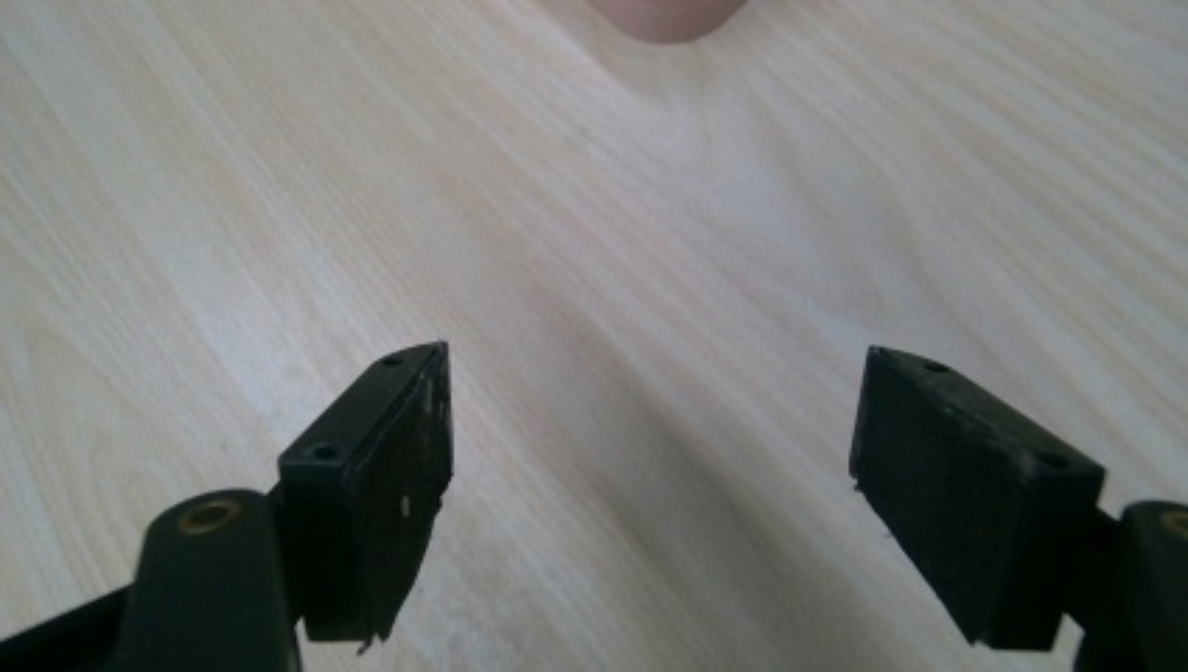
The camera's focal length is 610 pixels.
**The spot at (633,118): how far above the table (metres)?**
0.000 meters

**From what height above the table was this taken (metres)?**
0.145 meters

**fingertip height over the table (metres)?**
0.034 meters

